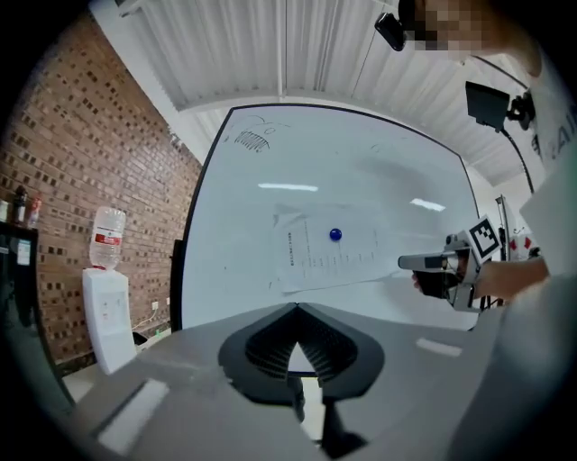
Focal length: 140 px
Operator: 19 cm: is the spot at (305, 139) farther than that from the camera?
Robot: Yes.
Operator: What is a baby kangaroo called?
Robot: A joey
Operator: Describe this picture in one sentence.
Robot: A wide-angle view shows a large whiteboard with paper on it in a room with a brick wall, with a black gripper in front and a person holding a device at the right.
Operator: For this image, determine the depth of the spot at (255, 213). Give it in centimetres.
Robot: 33.8 cm.
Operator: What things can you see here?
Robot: I can see a whiteboard, paper, a brick wall, a water dispenser with a bottle, a black gripper and part of a person.
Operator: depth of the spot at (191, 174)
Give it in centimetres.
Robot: Depth: 141.5 cm.
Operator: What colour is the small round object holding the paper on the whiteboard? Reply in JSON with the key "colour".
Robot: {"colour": "blue"}
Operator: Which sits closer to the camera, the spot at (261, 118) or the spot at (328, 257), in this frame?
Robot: The spot at (328, 257) is the nearer one.
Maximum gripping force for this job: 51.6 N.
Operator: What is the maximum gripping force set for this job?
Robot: The maximum gripping force is 51.6 N.
